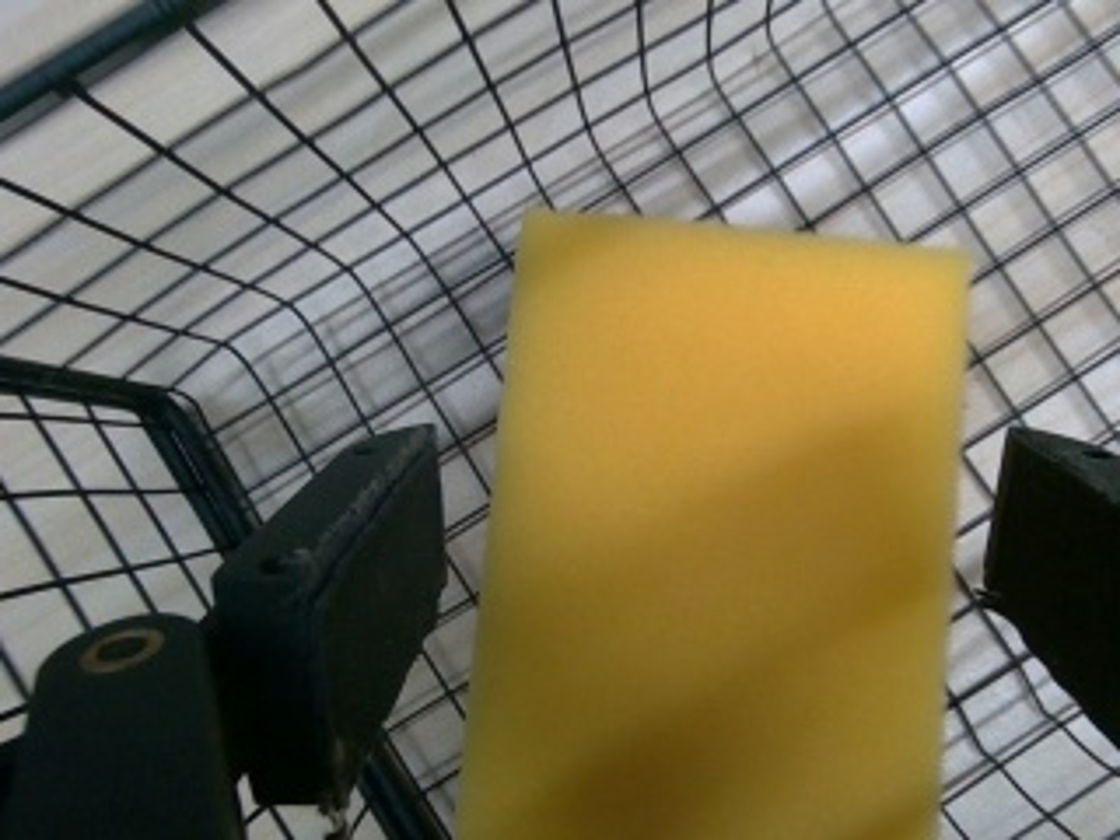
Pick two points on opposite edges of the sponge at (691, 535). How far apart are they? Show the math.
Real size ≈ 6.3 cm
Opposite edges: (491, 523), (948, 551)
Size in the image = √((948 − 491)² + (551 − 523)²) = 458 px
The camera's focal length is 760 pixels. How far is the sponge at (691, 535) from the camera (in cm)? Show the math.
Depth = focal length × real size ÷ size in the image = 760 × 6.3 ÷ 458 = 10.5 cm
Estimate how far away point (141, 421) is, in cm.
13.7
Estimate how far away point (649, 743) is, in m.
0.104
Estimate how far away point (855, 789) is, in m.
0.105
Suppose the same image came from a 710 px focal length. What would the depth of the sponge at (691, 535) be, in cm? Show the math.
Depth = focal length × real size ÷ size in the image = 710 × 6.3 ÷ 458 = 9.8 cm
